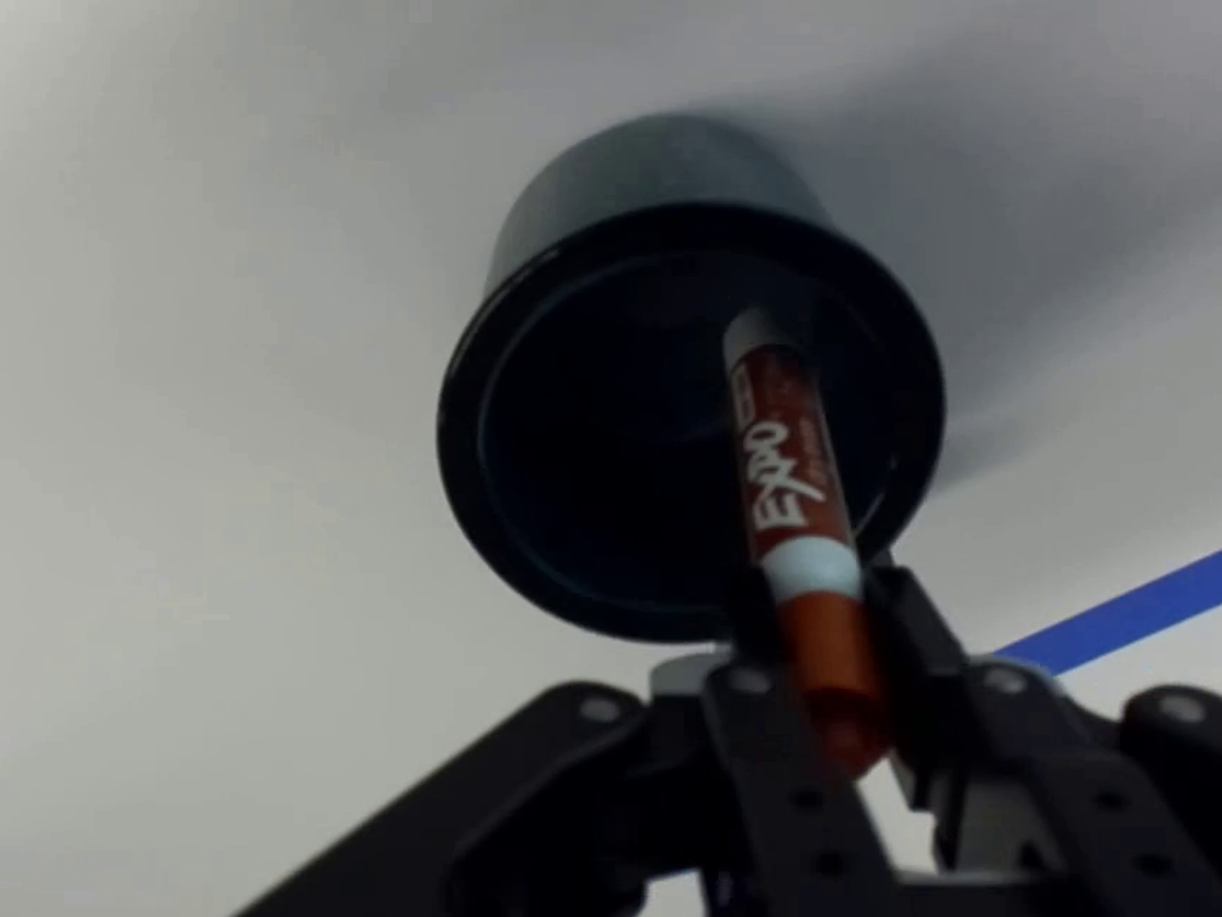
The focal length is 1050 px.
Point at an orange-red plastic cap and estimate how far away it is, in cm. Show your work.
Location: (829, 642)
Edge pixels: (816, 592), (861, 773)
Apparent span = sqrt((861 - 816)^2 + (773 - 592)^2) = 187 px
Physical span ≈ 2.8 cm
Depth = focal length * physical span / apparent span = 1050 * 2.8 / 187 = 15.7 cm
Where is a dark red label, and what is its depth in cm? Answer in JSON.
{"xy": [792, 447], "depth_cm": 19.5}
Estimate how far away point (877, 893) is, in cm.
8.5
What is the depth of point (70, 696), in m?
0.37
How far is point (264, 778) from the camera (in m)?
0.39
